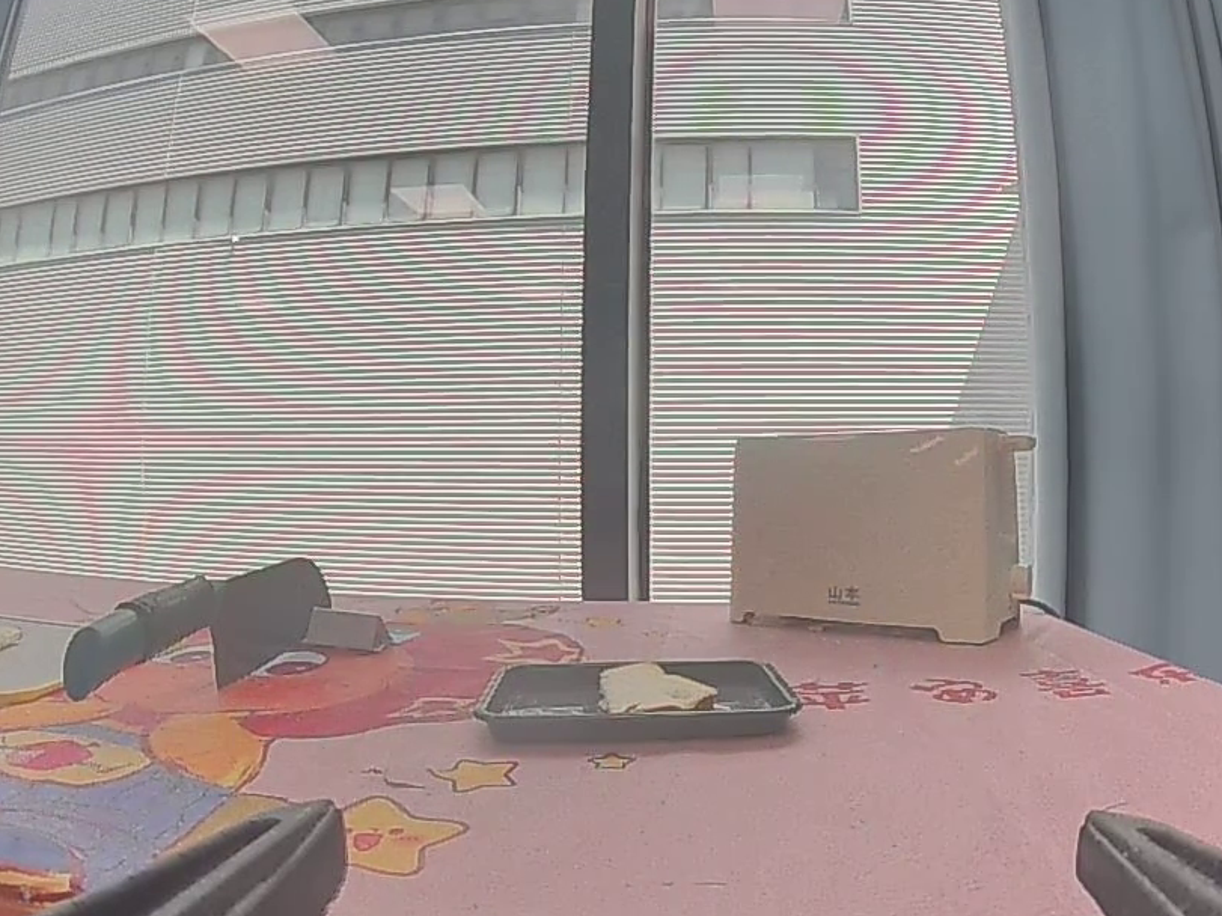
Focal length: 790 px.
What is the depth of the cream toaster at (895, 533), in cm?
63.6
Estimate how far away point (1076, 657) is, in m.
0.49
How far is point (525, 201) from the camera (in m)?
1.14
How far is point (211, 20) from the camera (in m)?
1.19
